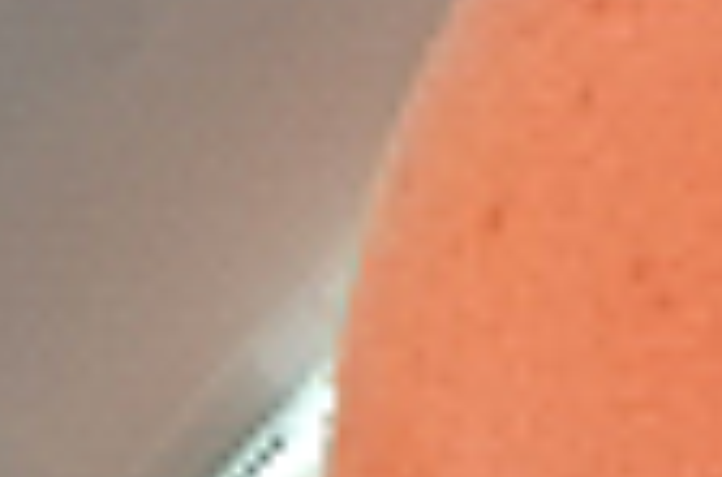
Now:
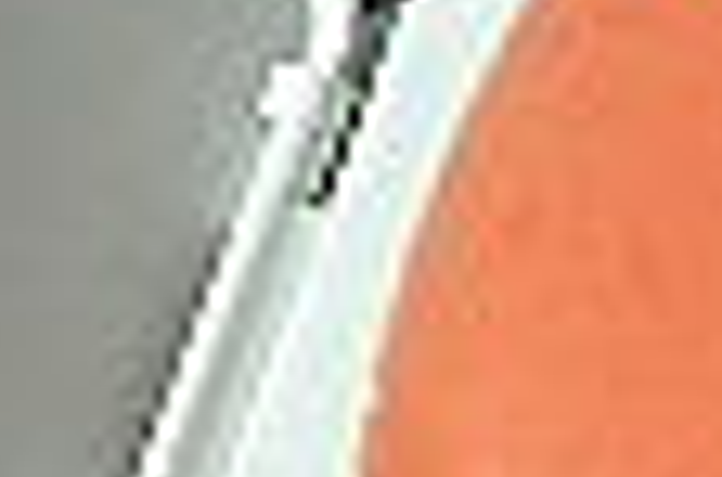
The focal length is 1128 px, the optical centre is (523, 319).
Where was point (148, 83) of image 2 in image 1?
[224, 140]
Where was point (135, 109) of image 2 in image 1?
[186, 177]
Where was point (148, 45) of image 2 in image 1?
[249, 75]
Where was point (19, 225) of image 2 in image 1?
out of view
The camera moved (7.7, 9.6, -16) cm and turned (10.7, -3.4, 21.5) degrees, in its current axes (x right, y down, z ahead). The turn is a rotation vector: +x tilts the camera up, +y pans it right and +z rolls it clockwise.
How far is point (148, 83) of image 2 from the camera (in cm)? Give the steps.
Match in image 1: (224, 140)
Lens distortion: small
With the camera's turn undone = (224, 140) rotated by (-10.7, 3.4, -21.5) degrees = (289, 456)
Disparity in y = 456 - 83 = 373 px
Pixels from centre = 456 - 319 = 137 px
Depth = (focal length * move down - pixels from centre * move ahead) / disparity = (1128 * 9.6 - 137 * (-16)) / 373 = (10828.8 - (-2192)) / 373 = 13020.8 / 373 = 34.9 cm
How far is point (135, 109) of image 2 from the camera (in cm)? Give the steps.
Match in image 1: (186, 177)
Lens distortion: small
With the camera's turn undone = (186, 177) rotated by (-10.7, 3.4, -21.5) degrees = (266, 504)
Disparity in y = 504 - 109 = 395 px
Pixels from centre = 504 - 319 = 185 px
Depth = (focal length * move down - pixels from centre * move ahead) / disparity = (1128 * 9.6 - 185 * (-16)) / 395 = (10828.8 - (-2960)) / 395 = 13788.8 / 395 = 34.9 cm
